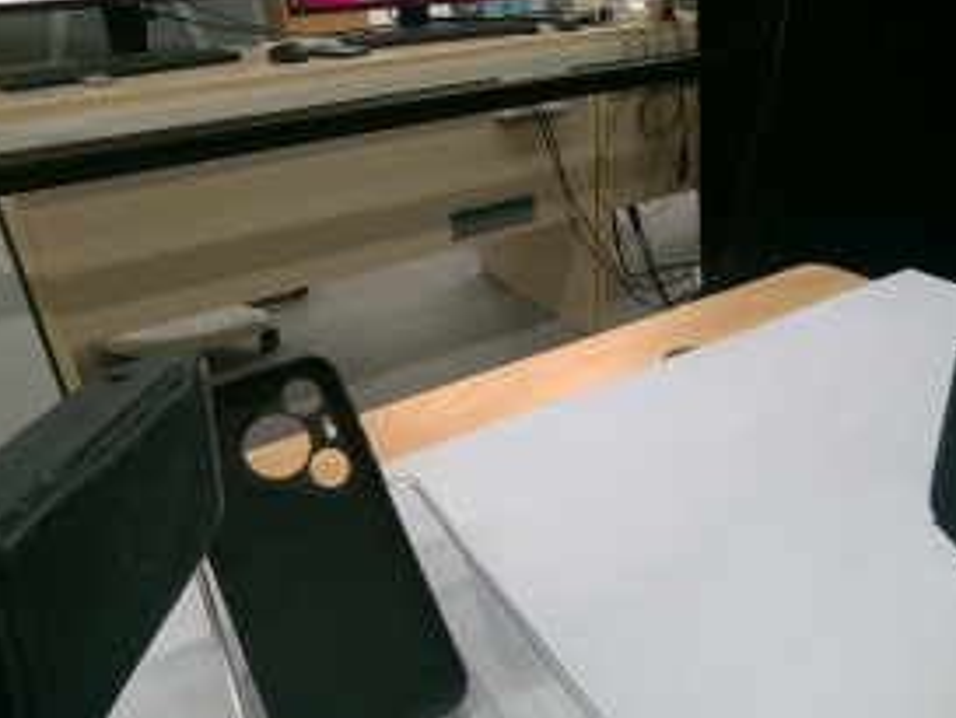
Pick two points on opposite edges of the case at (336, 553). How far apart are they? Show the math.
Actual span ~ 7.8 cm
Edges: (222, 596), (402, 529)
Span in pixels = sqrt((402 - 222)**2 + (596 - 529)**2) = 192 px
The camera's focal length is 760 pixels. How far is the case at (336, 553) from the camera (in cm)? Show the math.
Depth = focal length * actual span / span in pixels = 760 * 7.8 / 192 = 30.9 cm
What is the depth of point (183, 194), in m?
1.343
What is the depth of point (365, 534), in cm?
33.1
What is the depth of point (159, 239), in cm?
135.4
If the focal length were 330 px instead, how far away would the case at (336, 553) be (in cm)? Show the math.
Depth = focal length * actual span / span in pixels = 330 * 7.8 / 192 = 13.4 cm
